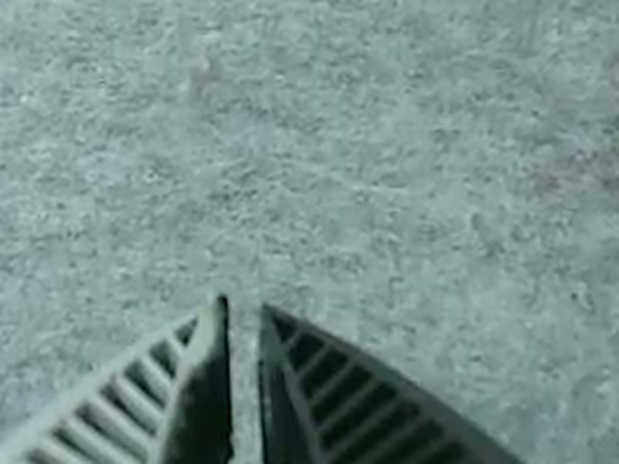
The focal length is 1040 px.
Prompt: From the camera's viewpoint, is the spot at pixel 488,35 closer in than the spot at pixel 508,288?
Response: No

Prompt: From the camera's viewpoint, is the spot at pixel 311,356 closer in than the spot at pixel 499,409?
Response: Yes

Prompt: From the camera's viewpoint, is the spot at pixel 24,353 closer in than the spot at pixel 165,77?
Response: Yes

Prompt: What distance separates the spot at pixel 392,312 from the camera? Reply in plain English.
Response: The depth of the spot at pixel 392,312 is 0.233 m.

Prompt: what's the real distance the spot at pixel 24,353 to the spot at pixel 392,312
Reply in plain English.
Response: A string stretched from the spot at pixel 24,353 to the spot at pixel 392,312 would measure 0.081 m.

